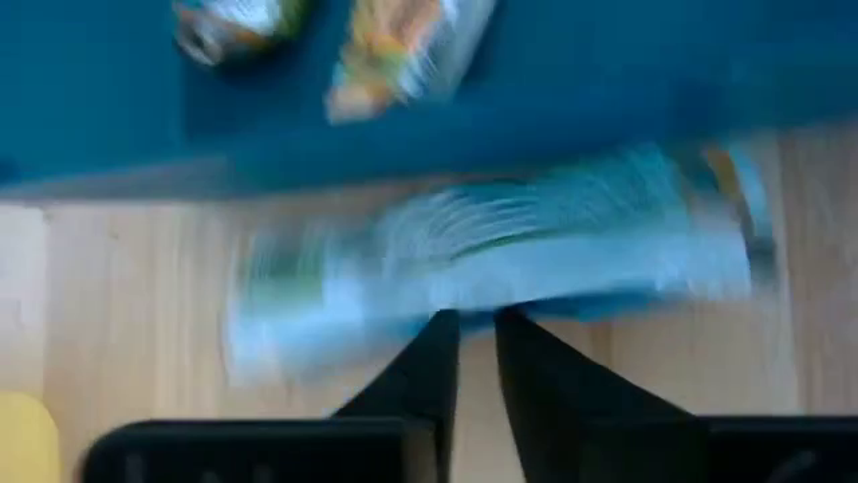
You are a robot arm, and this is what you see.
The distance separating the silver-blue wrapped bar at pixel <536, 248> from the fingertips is 0.025 m.
